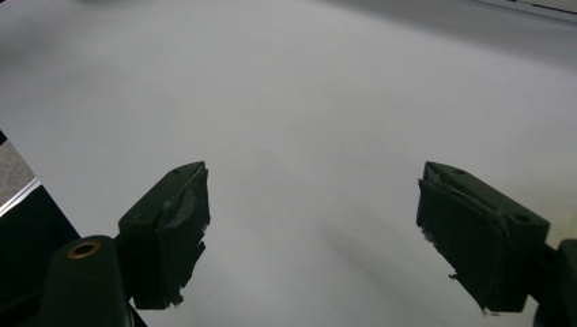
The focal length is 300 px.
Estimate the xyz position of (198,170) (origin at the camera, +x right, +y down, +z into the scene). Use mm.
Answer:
(-28, 2, 92)

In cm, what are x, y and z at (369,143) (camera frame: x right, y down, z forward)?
(5.0, -1.2, 18.0)

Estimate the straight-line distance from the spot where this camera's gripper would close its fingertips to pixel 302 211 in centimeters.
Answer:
5.8

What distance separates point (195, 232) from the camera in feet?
0.279

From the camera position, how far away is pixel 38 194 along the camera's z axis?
211 millimetres

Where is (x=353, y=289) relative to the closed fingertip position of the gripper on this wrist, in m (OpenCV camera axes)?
(0.023, 0.052, 0.030)

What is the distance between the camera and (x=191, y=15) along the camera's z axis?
0.284 metres

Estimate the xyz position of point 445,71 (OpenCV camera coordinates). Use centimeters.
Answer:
(10.5, -6.1, 19.4)

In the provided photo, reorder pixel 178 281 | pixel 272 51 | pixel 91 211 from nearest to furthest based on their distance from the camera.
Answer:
pixel 178 281 → pixel 91 211 → pixel 272 51

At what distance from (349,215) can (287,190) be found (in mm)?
39

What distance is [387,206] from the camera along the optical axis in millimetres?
159

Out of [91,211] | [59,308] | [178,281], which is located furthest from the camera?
[91,211]

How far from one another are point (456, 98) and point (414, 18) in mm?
83

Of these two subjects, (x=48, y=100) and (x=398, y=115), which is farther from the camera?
(x=48, y=100)

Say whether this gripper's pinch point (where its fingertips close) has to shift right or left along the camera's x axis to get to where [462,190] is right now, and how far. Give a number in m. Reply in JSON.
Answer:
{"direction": "right", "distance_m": 0.038}

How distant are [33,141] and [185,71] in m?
0.134

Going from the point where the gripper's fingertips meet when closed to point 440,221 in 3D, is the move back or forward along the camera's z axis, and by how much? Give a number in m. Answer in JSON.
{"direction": "back", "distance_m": 0.025}

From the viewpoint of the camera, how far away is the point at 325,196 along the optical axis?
0.169m

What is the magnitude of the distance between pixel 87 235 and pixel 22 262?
4.4 centimetres

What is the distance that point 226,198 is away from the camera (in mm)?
181

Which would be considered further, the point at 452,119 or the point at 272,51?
the point at 272,51

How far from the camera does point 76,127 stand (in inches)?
9.27

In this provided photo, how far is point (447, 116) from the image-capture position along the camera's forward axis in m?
0.178

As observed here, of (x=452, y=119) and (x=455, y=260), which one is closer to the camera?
(x=455, y=260)

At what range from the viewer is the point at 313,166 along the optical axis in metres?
0.180

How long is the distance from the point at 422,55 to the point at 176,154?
0.607 ft

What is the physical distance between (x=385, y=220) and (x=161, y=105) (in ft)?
0.605
